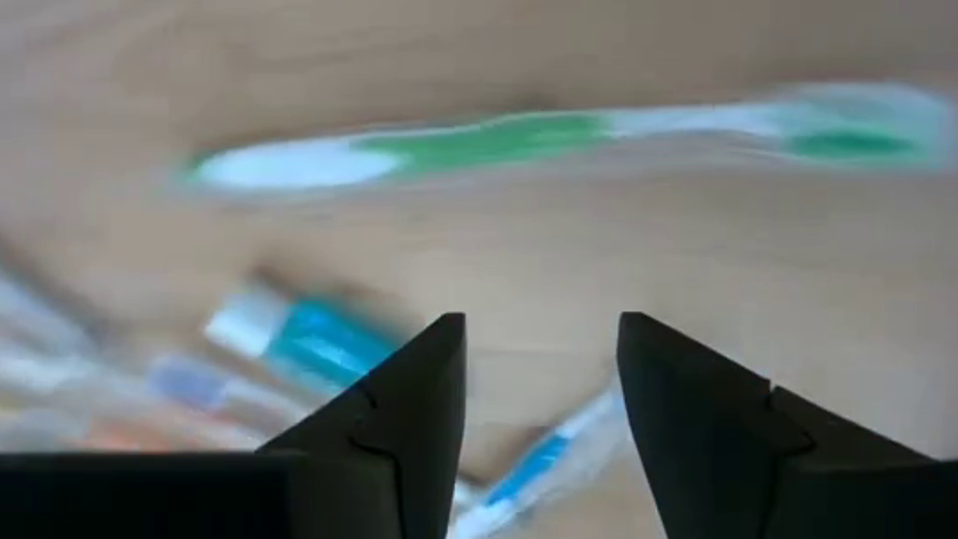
What's the left-right and up-down distance between where the gripper is pointing and the green toothbrush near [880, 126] (centimeters)? A rough figure will do.
=> Right: 8 centimeters, then up: 3 centimeters
Is the gripper going to be short of the green toothbrush even after moving 1.3 centimeters in the direction it points?
=> Yes
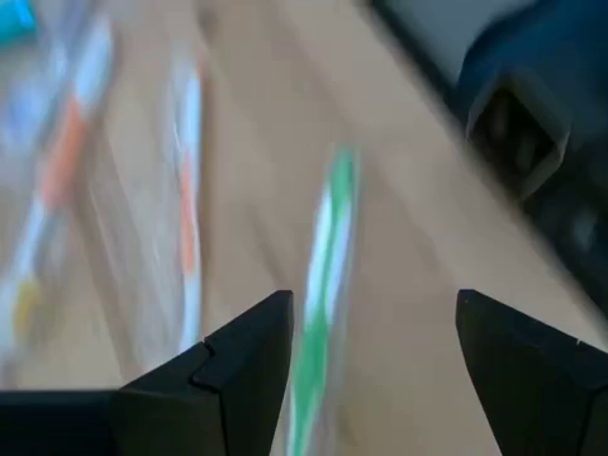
What's the left-right and up-down distance between where the gripper is pointing and the green-bristled toothbrush (centimeters)? A rough figure will do.
=> Left: 1 centimeter, then down: 4 centimeters
Is the gripper going to be short of the green-bristled toothbrush even after moving 4 centimeters in the direction it points?
=> Yes
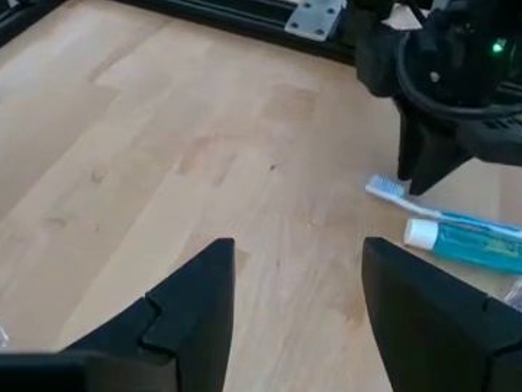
Is the gripper going to be short of the toothbrush near [383, 188] even after moving 50 centimeters in the direction it points?
=> No
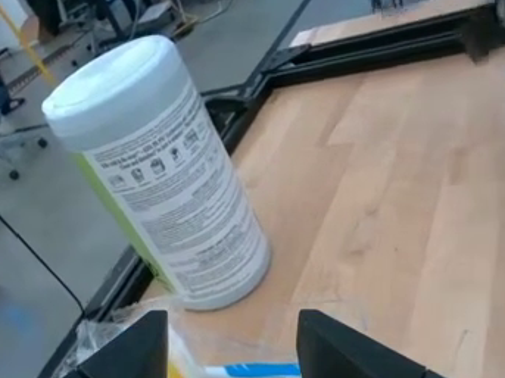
Is the gripper going to be short of the white canister near [125, 111] even after moving 9 centimeters in the direction it points?
=> Yes
